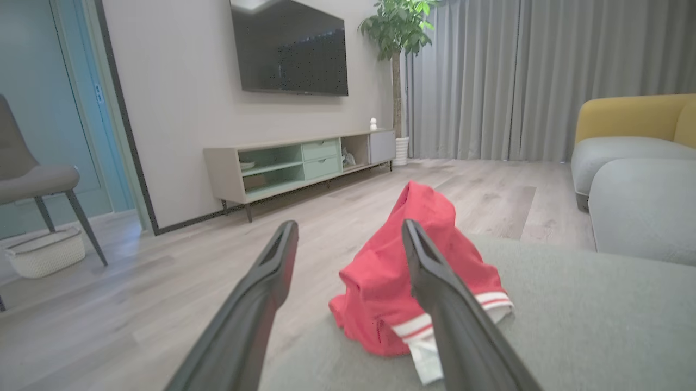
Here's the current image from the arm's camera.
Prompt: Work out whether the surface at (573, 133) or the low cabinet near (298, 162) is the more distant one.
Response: The surface at (573, 133)

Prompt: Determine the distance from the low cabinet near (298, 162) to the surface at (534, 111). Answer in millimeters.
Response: Around 2840 millimeters

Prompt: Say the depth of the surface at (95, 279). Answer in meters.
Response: Around 1.191 meters

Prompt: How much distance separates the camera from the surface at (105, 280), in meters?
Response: Around 1.182 meters

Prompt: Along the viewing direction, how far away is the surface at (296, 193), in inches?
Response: Around 97.9 inches

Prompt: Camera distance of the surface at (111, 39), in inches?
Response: Around 53.5 inches

